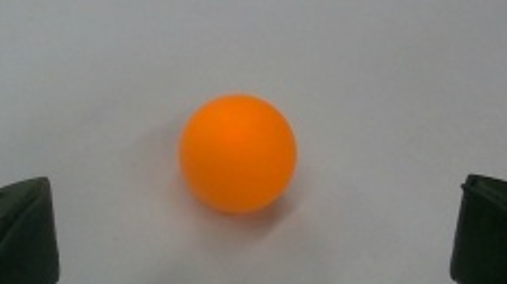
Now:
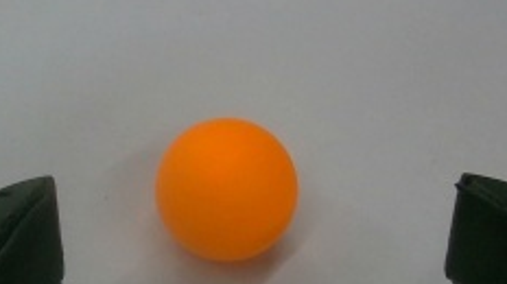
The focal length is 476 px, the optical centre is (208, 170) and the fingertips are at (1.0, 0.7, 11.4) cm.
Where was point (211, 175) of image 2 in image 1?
[227, 139]
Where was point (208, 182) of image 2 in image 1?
[224, 145]
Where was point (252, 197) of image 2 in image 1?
[260, 156]
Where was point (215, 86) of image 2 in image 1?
[222, 77]
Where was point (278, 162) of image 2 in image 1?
[281, 132]
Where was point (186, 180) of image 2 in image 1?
[205, 146]
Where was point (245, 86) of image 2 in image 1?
[249, 77]
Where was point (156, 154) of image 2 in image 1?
[177, 126]
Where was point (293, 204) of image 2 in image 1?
[293, 167]
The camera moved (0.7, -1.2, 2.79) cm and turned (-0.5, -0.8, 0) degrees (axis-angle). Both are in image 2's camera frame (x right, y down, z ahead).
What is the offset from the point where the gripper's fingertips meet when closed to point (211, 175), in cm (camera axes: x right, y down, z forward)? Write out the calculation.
Same point in image 1: (227, 139)
Lens distortion: small
With the camera's turn undone = (227, 139) rotated by (0.5, 0.8, 0) degrees = (234, 135)
Shift in y = 135 - 175 = -40 px
Pixels from centre = 135 - 170 = -35 px
Depth = (focal length * move down - pixels from centre * move ahead) / shift = (476 * (-1.2) - (-35) * 2.79) / (-40) = (-571.2 - (-97.65)) / (-40) = -473.55 / (-40) = 11.8 cm
Right of the camera = (x - centre x) * depth / focal length = (211 - 208) * 11.8 / 476 = 0.1 cm
Down from the camera = (y - centre y) * depth / focal length = (175 - 170) * 11.8 / 476 = 0.1 cm
Offset = (right, down, depth) - fingertips = (0.1, 0.1, 11.8) - (1.0, 0.7, 11.4) = (-0.9, -0.6, 0.4) cm
Between the fingers? maybe
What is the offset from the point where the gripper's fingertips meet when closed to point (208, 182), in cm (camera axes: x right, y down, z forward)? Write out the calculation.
Same point in image 1: (224, 145)
Lens distortion: small
With the camera's turn undone = (224, 145) rotated by (0.5, 0.8, 0) degrees = (231, 141)
Shift in y = 141 - 182 = -41 px
Pixels from centre = 141 - 170 = -29 px
Depth = (focal length * move down - pixels from centre * move ahead) / shift = (476 * (-1.2) - (-29) * 2.79) / (-41) = (-571.2 - (-80.91)) / (-41) = -490.29 / (-41) = 12.0 cm
Right of the camera = (x - centre x) * depth / focal length = (208 - 208) * 12.0 / 476 = 0.0 cm
Down from the camera = (y - centre y) * depth / focal length = (182 - 170) * 12.0 / 476 = 0.3 cm
Offset = (right, down, depth) - fingertips = (0.0, 0.3, 12.0) - (1.0, 0.7, 11.4) = (-1.0, -0.4, 0.6) cm
Between the fingers? maybe
